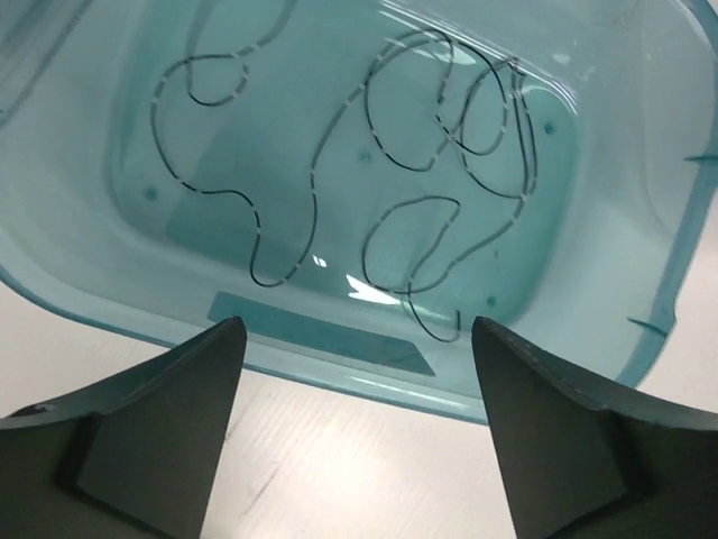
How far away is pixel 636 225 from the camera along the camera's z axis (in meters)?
0.271

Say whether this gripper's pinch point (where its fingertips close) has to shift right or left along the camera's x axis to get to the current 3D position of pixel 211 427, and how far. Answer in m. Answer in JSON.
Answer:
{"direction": "left", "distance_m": 0.039}

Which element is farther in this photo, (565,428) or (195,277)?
(195,277)

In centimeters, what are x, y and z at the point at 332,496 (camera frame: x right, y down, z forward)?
(-2.1, 15.5, 30.9)

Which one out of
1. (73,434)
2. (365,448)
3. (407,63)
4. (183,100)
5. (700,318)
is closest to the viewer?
(73,434)

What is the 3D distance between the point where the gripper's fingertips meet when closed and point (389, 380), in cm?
8.5

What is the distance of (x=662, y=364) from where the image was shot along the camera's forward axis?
13.56 inches

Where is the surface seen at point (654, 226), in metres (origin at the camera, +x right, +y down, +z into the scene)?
(0.176, -0.030, 0.262)

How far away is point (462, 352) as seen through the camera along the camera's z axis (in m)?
0.312

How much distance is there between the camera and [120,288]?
26.8cm

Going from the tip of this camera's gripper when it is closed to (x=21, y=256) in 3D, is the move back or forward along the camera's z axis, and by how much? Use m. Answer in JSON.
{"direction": "forward", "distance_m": 0.037}

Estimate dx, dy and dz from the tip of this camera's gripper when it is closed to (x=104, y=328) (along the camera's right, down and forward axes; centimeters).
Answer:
(-11.2, 0.6, 4.4)

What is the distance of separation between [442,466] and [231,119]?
0.278 metres

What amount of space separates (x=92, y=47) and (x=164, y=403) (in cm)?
23.5

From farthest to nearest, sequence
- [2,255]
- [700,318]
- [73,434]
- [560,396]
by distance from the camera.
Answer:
[700,318] > [2,255] > [560,396] > [73,434]

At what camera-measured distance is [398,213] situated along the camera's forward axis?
0.964ft

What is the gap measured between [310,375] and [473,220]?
0.162 meters

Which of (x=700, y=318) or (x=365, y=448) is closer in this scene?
(x=365, y=448)

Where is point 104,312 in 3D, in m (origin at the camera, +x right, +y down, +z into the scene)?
(-0.114, 0.016, 0.194)

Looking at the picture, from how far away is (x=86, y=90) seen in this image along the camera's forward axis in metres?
0.243

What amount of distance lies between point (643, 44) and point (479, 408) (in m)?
0.228

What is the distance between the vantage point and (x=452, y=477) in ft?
1.059

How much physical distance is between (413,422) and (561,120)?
0.779 feet

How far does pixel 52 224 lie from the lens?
25.9 centimetres

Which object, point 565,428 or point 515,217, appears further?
point 515,217

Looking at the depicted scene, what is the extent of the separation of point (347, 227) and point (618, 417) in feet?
0.763

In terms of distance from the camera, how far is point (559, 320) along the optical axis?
1.008ft
